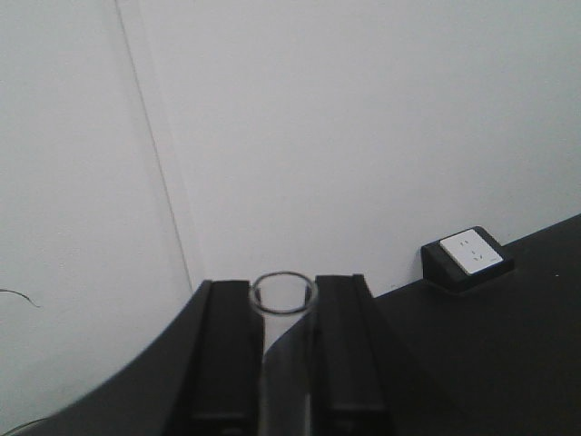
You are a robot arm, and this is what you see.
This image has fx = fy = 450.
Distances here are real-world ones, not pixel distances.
The estimated distance from the point at (100,49) to the point at (350,28) is 15.3 in.
Relative to the camera, the point at (100,49) sits at a depth of 23.2 in.
The camera sees the point at (214,273) at a depth of 28.2 in.
Measured in 3D, the distance from the point at (439,125) to the point at (25,389) is 31.3 in.
